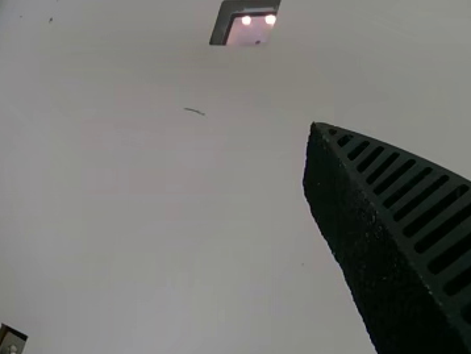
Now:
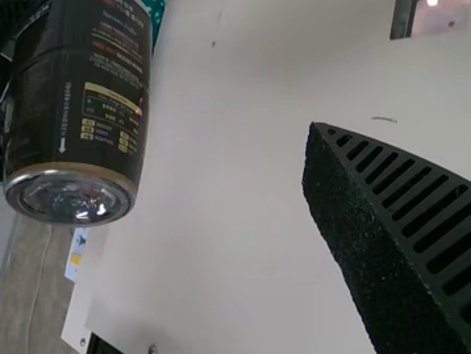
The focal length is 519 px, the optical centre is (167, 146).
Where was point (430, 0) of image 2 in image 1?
[245, 19]
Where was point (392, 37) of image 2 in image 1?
[211, 43]
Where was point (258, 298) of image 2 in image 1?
[60, 262]
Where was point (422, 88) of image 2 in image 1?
[228, 90]
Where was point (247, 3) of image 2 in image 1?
out of view
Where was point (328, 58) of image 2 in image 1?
[155, 52]
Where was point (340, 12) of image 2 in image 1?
[171, 14]
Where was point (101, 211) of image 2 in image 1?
moved
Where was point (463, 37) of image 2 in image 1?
[264, 53]
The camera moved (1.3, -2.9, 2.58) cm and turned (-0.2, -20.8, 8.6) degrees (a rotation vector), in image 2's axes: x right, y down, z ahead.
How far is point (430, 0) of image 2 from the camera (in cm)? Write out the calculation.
Match in image 1: (245, 19)
Lens distortion: small
Corrected for the turn = (245, 19) rotated by (0.2, 20.8, -8.6) degrees = (434, -26)
Shift in y = -26 - 0 = -26 px
Pixels from centre = -26 - 146 = -172 px
Depth = (focal length * move down - pixels from centre * move ahead) / shift = (519 * (-2.9) - (-172) * 2.58) / (-26) = (-1505.1 - (-443.76)) / (-26) = -1061.34 / (-26) = 40.8 cm
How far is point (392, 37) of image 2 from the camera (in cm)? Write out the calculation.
Match in image 1: (211, 43)
Lens distortion: small
Corrected for the turn = (211, 43) rotated by (0.2, 20.8, -8.6) degrees = (397, 10)
Shift in y = 10 - 37 = -27 px
Pixels from centre = 10 - 146 = -136 px
Depth = (focal length * move down - pixels from centre * move ahead) / shift = (519 * (-2.9) - (-136) * 2.58) / (-27) = (-1505.1 - (-350.88)) / (-27) = -1154.22 / (-27) = 42.7 cm
